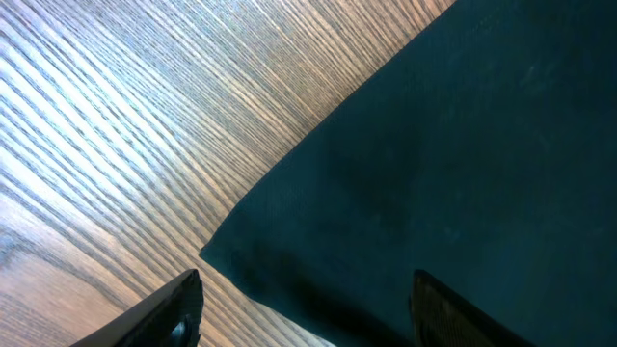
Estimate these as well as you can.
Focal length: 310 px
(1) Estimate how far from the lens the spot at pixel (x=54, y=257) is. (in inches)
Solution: Roughly 7.0 in.
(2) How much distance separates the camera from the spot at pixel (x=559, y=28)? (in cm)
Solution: Depth: 14.4 cm.
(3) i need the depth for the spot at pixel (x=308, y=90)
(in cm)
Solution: Looks like 15.0 cm.
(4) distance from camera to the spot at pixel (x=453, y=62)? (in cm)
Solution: About 14.8 cm.
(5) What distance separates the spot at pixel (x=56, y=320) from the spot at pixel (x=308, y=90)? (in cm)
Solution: I'd say 21.1 cm.
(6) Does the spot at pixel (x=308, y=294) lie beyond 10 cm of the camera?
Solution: yes
